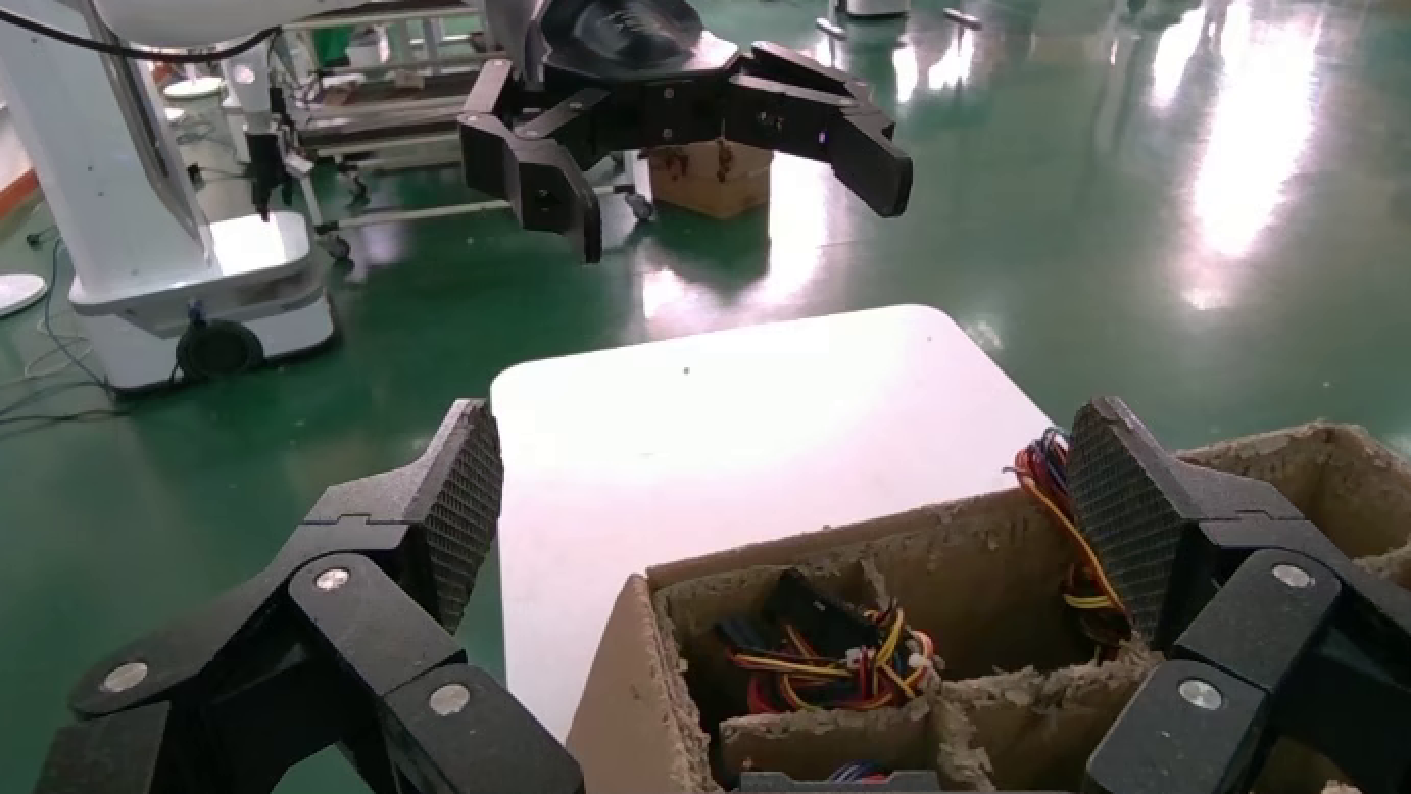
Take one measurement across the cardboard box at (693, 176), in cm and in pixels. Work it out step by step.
Real size ≈ 44.7 cm
Edges: (650, 172), (768, 183)
Size in pixels = √((768 − 650)² + (183 − 172)²) = 119 px
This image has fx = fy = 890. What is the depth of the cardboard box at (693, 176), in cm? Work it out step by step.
Distance = focal length × real size / size in pixels = 890 × 44.7 / 119 = 334.3 cm
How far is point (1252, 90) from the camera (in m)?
4.178
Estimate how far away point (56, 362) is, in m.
2.561
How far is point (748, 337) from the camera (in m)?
1.121
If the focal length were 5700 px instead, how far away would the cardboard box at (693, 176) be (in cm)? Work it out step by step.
Distance = focal length × real size / size in pixels = 5700 × 44.7 / 119 = 2141.1 cm
